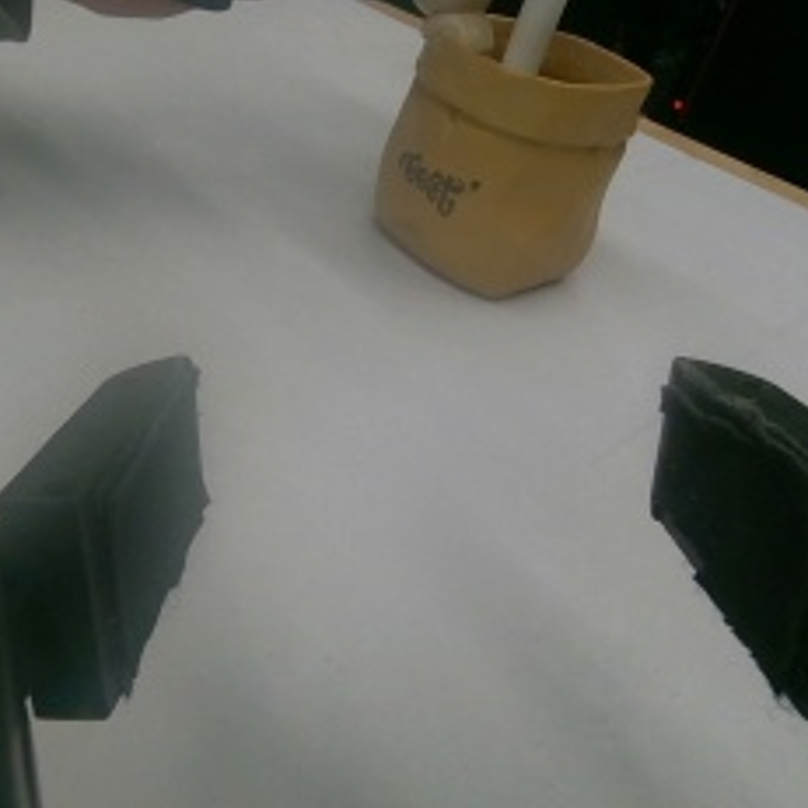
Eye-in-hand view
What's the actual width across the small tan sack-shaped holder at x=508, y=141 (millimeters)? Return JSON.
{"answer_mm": 75}

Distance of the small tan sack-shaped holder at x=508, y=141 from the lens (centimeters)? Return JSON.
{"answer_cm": 23.8}

